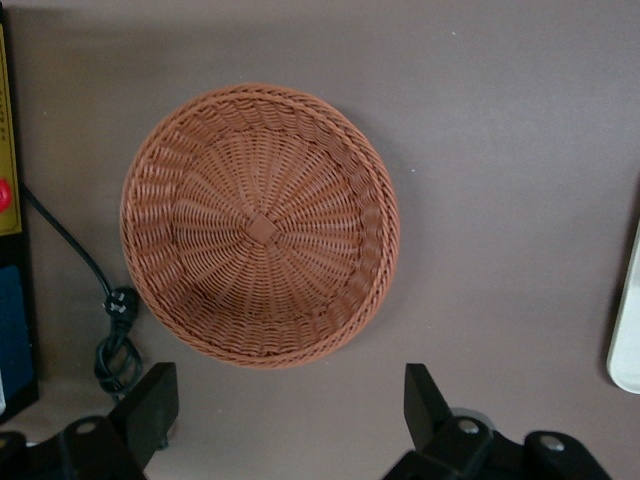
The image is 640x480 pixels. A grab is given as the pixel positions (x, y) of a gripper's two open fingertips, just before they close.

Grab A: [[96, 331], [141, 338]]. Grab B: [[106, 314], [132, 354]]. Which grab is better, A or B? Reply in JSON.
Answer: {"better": "A", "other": "slips"}

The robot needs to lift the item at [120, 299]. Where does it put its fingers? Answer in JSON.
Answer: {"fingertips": [[88, 335], [147, 338]]}

